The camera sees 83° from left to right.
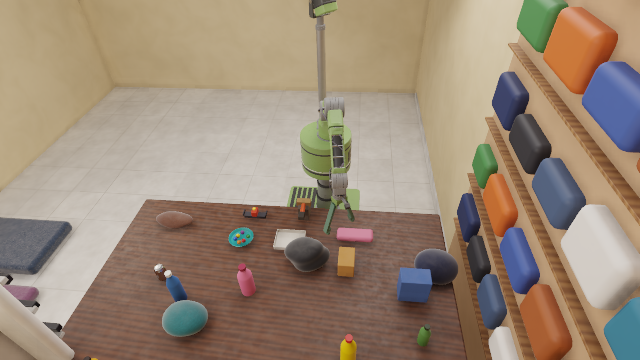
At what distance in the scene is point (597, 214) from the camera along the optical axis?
102.9 cm

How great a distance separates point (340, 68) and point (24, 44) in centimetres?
377.6

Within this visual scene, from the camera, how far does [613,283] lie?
93.7 cm

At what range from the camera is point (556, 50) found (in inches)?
48.99

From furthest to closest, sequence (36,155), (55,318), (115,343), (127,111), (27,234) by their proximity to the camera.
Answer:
(127,111), (36,155), (27,234), (55,318), (115,343)

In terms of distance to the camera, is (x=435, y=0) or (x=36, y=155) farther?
(x=36, y=155)

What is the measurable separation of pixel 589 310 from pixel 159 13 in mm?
5471

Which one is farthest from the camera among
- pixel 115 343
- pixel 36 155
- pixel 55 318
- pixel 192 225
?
pixel 36 155

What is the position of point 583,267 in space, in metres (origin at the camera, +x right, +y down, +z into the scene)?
(0.758, 0.252, 1.047)

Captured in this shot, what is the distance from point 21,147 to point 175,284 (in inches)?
144.00

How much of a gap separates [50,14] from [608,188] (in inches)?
225.64

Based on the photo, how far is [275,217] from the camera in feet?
7.774

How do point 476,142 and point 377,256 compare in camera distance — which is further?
point 476,142

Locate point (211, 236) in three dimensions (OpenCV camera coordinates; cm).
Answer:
(-67.5, 35.2, 226.6)

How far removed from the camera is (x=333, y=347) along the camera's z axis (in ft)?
5.679

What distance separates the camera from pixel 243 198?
12.254 ft

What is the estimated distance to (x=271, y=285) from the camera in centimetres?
199.3

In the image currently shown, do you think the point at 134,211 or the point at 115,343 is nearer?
the point at 115,343

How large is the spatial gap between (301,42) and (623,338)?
15.568ft

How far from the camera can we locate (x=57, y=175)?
13.463 feet

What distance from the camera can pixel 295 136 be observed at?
4.539 meters

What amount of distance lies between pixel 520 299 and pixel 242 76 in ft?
15.627

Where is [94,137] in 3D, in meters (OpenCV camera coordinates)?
(-2.884, -0.544, 4.656)
